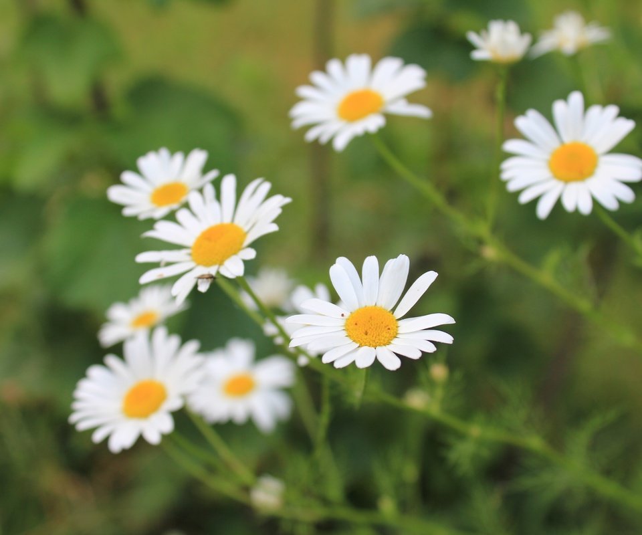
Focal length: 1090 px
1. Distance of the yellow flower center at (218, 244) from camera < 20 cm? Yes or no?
No
